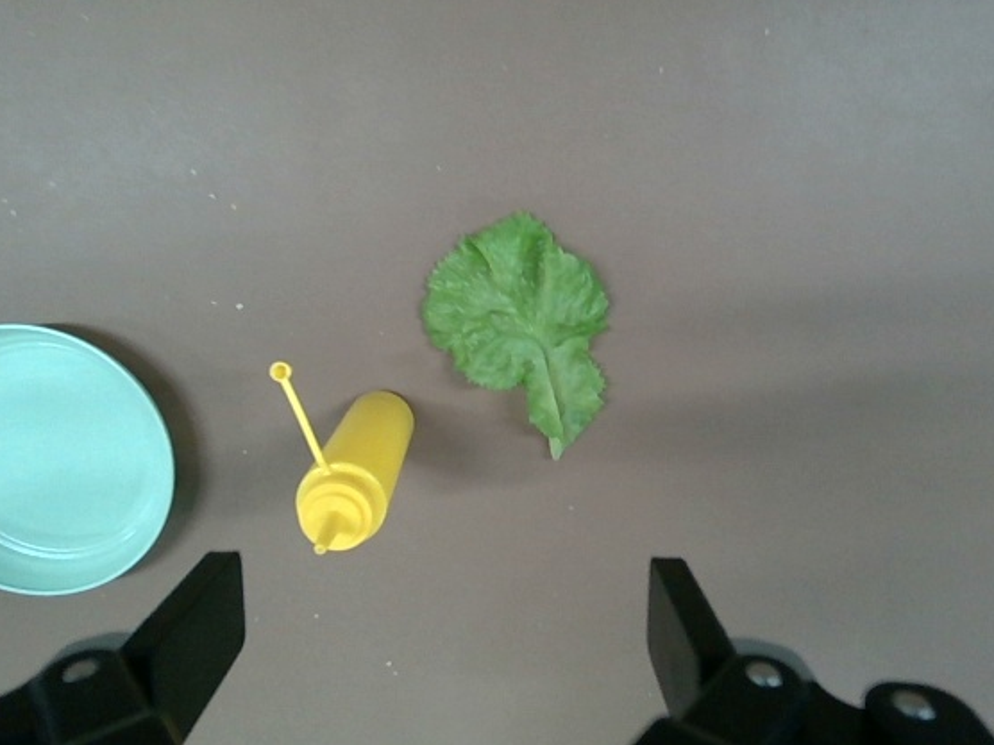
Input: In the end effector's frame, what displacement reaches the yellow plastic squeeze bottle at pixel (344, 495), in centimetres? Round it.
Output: left 7, then down 5, then forward 18
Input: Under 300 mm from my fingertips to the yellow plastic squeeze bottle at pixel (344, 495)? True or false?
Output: True.
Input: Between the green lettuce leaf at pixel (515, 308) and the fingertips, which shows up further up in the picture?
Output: The green lettuce leaf at pixel (515, 308).
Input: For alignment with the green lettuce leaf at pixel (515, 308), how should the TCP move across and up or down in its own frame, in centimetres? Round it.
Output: right 3, then up 3
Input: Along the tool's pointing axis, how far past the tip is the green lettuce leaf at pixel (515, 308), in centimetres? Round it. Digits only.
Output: 32
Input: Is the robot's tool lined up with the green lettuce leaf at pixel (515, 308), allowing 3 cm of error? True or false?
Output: False.
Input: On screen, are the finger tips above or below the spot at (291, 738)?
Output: Above.
